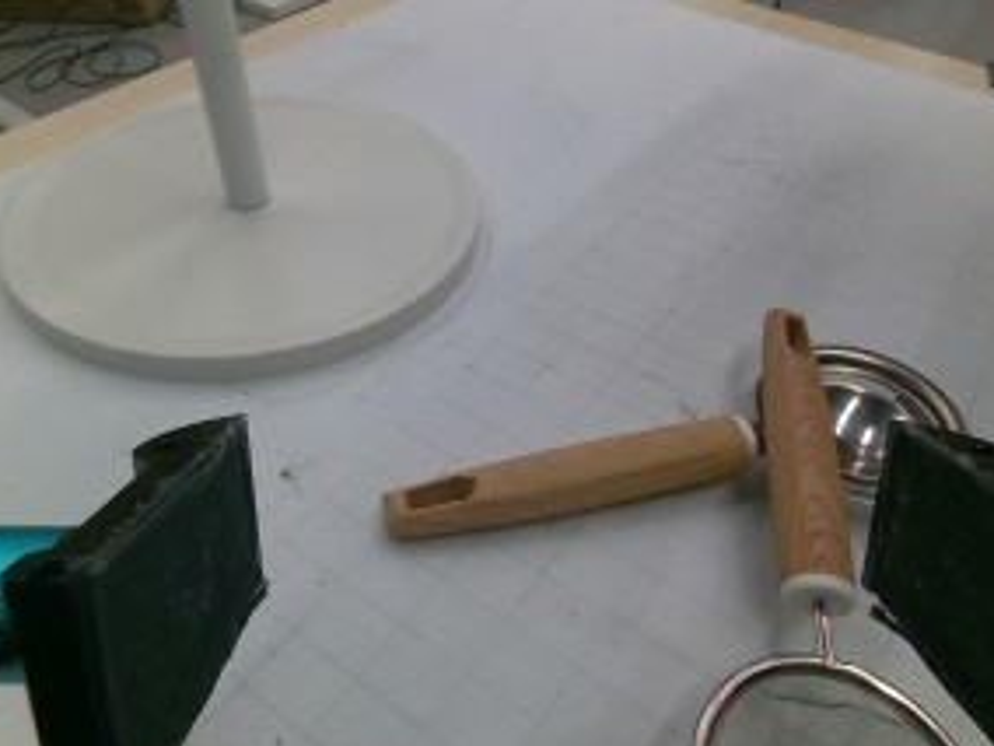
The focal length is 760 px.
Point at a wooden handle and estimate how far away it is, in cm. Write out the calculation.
Pixel: (582, 478)
Endpoints: (385, 520), (754, 438)
Apparent size = √((754 - 385)² + (520 - 438)²) = 378 px
True size ≈ 12.2 cm
Depth = focal length × true size / apparent size = 760 × 12.2 / 378 = 24.5 cm
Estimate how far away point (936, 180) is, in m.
0.41
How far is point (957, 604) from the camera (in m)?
0.07
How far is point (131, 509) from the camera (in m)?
0.07
